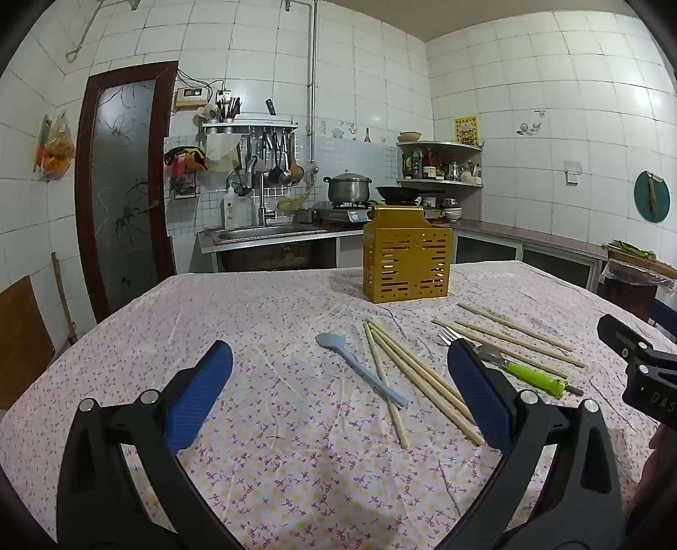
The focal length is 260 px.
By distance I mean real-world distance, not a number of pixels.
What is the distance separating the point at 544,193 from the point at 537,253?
67.7 centimetres

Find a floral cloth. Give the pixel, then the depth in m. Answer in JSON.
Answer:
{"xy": [296, 466], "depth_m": 0.150}

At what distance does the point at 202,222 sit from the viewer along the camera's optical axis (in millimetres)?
1388

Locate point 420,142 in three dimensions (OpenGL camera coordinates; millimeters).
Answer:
(666, 1025, -1856)

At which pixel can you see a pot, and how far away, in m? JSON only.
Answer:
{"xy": [349, 188], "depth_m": 1.423}

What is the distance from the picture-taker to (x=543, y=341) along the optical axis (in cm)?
28.0

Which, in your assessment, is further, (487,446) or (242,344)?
(242,344)

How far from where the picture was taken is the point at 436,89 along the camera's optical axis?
2.023 meters

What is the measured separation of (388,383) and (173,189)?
1.383 metres

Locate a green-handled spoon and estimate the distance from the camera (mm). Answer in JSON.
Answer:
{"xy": [535, 377], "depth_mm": 207}

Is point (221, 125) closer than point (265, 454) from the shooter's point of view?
No

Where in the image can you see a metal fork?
[451, 336]

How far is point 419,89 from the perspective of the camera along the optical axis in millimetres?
2003

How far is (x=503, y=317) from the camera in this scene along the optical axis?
355mm

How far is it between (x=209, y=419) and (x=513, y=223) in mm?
2218

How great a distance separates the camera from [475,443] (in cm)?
15.5

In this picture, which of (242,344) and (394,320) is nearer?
(242,344)

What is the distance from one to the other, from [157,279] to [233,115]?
42.62 inches

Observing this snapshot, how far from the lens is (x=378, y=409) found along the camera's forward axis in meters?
0.210

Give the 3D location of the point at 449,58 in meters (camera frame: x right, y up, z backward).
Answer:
(1.091, 2.070, -1.750)

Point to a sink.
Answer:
(262, 233)

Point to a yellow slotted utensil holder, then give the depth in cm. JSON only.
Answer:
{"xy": [408, 265], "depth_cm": 44.1}

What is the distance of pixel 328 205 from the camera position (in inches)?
62.16
